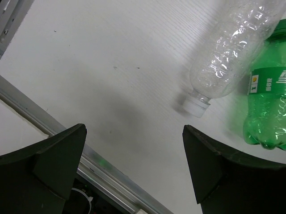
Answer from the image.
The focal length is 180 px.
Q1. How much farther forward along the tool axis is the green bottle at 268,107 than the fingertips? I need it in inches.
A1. 2.1 in.

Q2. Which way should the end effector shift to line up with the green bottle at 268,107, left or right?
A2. Right.

